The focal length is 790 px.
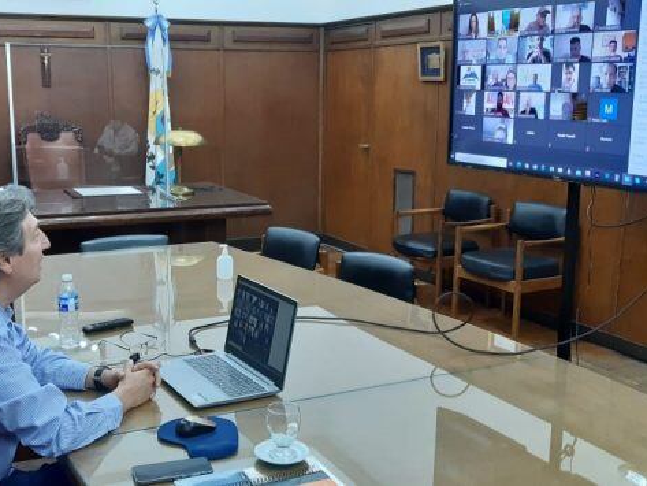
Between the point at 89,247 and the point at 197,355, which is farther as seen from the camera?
the point at 89,247

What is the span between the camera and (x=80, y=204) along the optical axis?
438 centimetres

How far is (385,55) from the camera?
618 centimetres

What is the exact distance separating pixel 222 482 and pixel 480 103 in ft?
6.57

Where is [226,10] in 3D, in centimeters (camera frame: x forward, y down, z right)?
(659, -194, -81)

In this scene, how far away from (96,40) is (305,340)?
4531 millimetres

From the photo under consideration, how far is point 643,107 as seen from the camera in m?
2.40

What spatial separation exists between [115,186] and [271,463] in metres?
3.94

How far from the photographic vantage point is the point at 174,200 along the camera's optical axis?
15.0ft

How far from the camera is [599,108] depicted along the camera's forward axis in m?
2.55

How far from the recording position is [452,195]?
5.39m

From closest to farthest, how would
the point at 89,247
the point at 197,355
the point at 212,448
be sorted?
the point at 212,448, the point at 197,355, the point at 89,247

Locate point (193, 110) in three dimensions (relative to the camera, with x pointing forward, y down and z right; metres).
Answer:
(6.64, -1.12, -1.10)

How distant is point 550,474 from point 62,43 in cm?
545

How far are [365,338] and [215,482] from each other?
39.9 inches

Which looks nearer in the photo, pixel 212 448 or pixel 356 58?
pixel 212 448

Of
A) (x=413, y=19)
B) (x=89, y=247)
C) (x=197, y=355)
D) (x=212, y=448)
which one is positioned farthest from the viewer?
(x=413, y=19)

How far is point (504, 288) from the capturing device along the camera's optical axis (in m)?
4.51

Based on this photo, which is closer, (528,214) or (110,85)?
(528,214)

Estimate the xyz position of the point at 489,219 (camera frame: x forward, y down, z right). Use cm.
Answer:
(521, -15, 105)

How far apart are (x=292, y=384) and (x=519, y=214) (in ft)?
10.3

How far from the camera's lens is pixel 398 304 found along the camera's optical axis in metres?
2.81

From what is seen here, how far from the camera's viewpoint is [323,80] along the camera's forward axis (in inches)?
280
